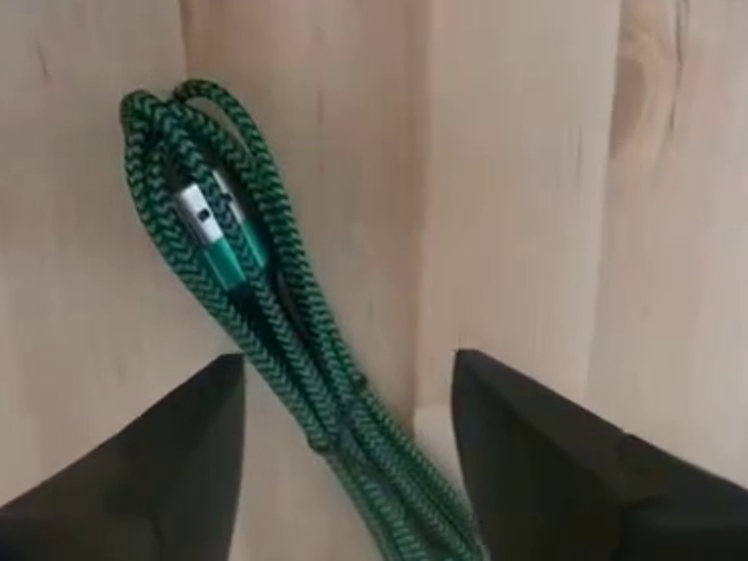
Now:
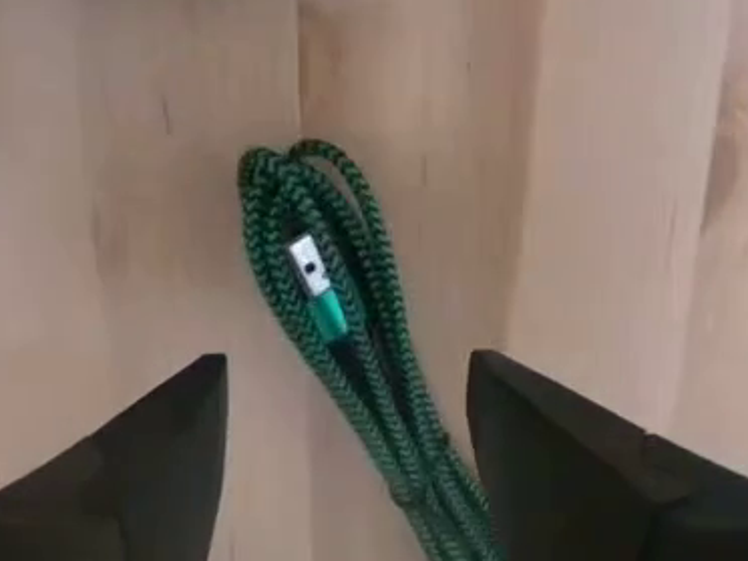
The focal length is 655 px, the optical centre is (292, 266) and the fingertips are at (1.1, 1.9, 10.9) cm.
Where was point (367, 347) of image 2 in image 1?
[266, 293]
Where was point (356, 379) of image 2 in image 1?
[259, 326]
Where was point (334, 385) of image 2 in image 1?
[237, 333]
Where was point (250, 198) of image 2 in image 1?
[130, 144]
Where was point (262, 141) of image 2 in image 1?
[146, 84]
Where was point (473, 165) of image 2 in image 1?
[370, 102]
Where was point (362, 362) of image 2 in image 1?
[263, 309]
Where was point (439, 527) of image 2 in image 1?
[362, 474]
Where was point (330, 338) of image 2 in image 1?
[230, 286]
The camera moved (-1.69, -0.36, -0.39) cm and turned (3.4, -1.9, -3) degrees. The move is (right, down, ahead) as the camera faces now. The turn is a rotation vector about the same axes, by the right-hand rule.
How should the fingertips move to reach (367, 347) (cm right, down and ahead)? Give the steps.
Same point in image 1: (266, 293)
Lens distortion: small
Without the rotation = (266, 293) rotated by (-3.4, 1.9, 3) degrees = (285, 331)
Disparity in x = 285 - 367 = -82 px
Pixels from centre = 285 - 292 = -7 px
Depth = (focal length · move right - pixels from centre · move ahead) / disparity = (655 · (-1.69) - (-7) · (-0.39)) / (-82) = (-1106.95 - 2.73) / (-82) = -1109.68 / (-82) = 13.5 cm
Right of the camera = (x - centre x) · depth / focal length = (367 - 292) · 13.5 / 655 = 1.5 cm
Down from the camera = (y - centre y) · depth / focal length = (347 - 266) · 13.5 / 655 = 1.7 cm
Offset = (right, down, depth) - fingertips = (1.5, 1.7, 13.5) - (1.1, 1.9, 10.9) = (0.4, -0.2, 2.6) cm
Between the fingers? no
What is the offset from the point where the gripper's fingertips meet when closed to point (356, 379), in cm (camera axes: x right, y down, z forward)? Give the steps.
Same point in image 1: (259, 326)
Lens distortion: small
Without the rotation = (259, 326) rotated by (-3.4, 1.9, 3) degrees = (276, 364)
Disparity in x = 276 - 356 = -80 px
Pixels from centre = 276 - 292 = -16 px
Depth = (focal length · move right - pixels from centre · move ahead) / disparity = (655 · (-1.69) - (-16) · (-0.39)) / (-80) = (-1106.95 - 6.24) / (-80) = -1113.19 / (-80) = 13.9 cm
Right of the camera = (x - centre x) · depth / focal length = (356 - 292) · 13.9 / 655 = 1.4 cm
Down from the camera = (y - centre y) · depth / focal length = (379 - 266) · 13.9 / 655 = 2.4 cm
Offset = (right, down, depth) - fingertips = (1.4, 2.4, 13.9) - (1.1, 1.9, 10.9) = (0.3, 0.5, 3.0) cm
Between the fingers? no
